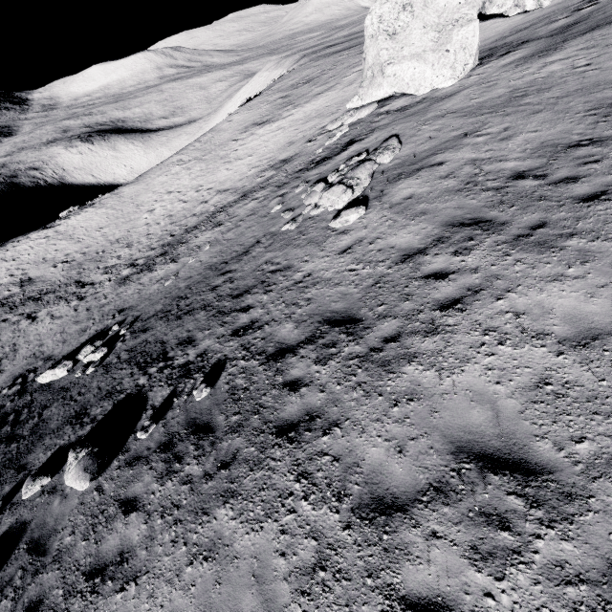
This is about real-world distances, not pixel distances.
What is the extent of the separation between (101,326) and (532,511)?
63.9 feet

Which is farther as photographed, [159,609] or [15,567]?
[15,567]

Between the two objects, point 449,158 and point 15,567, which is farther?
point 449,158

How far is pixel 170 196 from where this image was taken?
109ft

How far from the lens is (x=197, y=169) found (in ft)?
115

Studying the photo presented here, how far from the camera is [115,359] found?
1258 cm

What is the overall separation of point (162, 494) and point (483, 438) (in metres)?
6.02

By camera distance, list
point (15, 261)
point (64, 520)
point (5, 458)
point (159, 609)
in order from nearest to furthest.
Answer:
point (159, 609), point (64, 520), point (5, 458), point (15, 261)

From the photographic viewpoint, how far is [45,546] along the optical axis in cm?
654

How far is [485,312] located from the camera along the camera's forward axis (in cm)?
583

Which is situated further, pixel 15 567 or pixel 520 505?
pixel 15 567

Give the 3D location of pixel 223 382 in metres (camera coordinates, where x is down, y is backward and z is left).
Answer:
(2.01, -7.98, 2.16)

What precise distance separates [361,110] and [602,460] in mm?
21775

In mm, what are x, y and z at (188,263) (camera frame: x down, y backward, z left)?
(-2486, -17875, 6843)

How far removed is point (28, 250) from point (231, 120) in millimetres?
30111

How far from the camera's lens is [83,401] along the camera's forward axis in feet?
36.1

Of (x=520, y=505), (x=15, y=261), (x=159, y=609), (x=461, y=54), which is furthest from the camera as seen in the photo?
(x=15, y=261)

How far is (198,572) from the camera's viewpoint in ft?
15.5

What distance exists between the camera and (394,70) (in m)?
16.7

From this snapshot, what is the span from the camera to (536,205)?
7.34 metres

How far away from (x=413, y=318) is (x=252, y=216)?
1377cm

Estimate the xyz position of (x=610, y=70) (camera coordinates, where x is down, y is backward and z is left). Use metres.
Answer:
(-8.27, -10.74, -10.69)

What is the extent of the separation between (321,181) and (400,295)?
10.6m
